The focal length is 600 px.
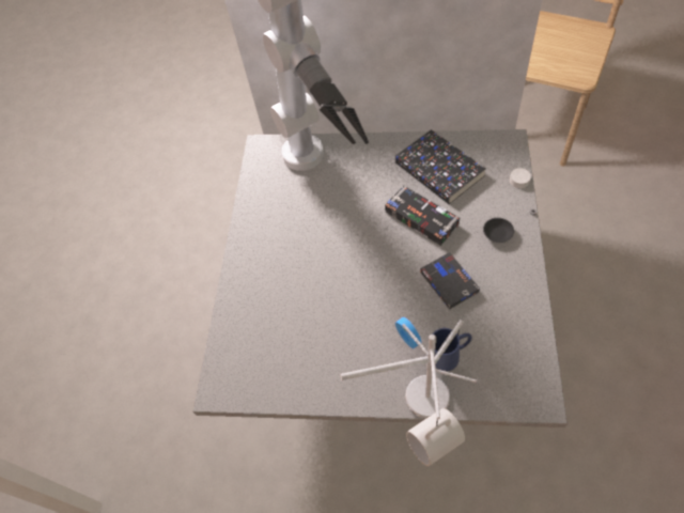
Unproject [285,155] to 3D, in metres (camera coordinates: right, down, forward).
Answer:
(-0.171, -0.308, 1.827)

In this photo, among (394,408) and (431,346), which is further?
(394,408)

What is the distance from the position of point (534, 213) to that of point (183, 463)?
58.47 inches

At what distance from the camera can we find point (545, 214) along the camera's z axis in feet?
8.461

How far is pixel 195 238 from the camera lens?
2684mm

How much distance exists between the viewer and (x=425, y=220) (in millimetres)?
1647

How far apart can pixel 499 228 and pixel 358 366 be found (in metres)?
0.554

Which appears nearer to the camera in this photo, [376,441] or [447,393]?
[447,393]

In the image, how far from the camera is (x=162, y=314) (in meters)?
2.489

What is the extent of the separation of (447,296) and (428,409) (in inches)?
11.78

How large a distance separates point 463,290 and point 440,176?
37.2cm

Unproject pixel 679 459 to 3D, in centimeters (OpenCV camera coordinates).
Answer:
(112.8, 67.8, 200.3)

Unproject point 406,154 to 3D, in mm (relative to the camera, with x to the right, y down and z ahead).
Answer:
(193, -305, 1789)

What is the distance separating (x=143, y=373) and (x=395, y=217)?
127.5cm

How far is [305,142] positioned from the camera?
1772 millimetres

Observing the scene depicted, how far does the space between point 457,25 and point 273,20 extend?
2.136 ft

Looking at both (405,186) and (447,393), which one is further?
(405,186)

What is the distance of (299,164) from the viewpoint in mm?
1807

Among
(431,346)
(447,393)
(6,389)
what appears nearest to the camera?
(431,346)

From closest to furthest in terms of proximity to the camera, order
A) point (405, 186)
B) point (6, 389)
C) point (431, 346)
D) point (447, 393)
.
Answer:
1. point (431, 346)
2. point (447, 393)
3. point (405, 186)
4. point (6, 389)

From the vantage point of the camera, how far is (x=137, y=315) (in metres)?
2.497

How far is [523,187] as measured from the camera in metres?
1.719

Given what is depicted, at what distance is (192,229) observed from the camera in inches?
106.87
